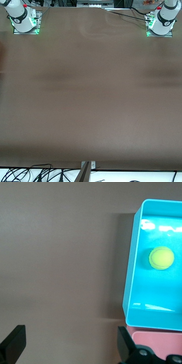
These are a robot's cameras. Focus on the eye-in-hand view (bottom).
how far r the fingers from the yellow-green tennis ball seen at (162, 258)
Roughly is fine. About 35cm
How far away from the fingertips is the blue bin seen at (130, 284)? Roughly is fine. About 27cm
